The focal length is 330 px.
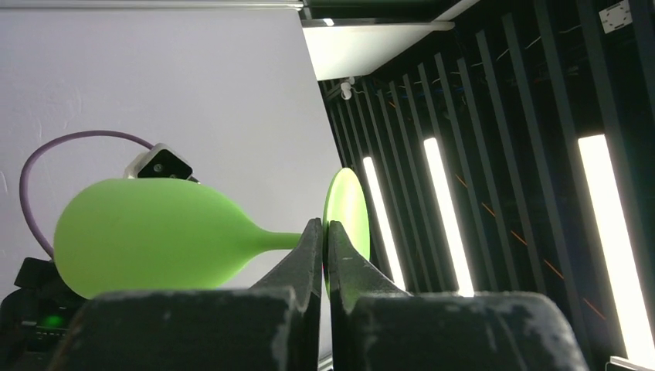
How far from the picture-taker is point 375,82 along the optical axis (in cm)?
250.7

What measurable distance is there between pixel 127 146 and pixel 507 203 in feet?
5.75

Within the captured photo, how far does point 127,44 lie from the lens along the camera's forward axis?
2.569 feet

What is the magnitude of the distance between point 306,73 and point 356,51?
39.50 inches

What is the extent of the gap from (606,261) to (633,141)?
0.50 meters

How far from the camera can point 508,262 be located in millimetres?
1803

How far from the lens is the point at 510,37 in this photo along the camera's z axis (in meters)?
1.54

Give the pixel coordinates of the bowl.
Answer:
(154,235)

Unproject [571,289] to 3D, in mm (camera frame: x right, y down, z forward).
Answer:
(1113, 480, 1542)

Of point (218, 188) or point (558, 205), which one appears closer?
point (218, 188)

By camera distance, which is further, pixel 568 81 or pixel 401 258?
pixel 401 258

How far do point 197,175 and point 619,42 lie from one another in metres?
1.56

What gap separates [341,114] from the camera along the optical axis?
292.4 cm

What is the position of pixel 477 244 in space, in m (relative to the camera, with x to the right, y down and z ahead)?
(0.898, 0.359, 2.059)

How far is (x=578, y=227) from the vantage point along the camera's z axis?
1.55 metres

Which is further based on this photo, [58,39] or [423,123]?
[423,123]

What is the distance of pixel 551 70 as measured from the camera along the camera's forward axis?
140.5 centimetres

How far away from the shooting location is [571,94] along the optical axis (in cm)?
138.1
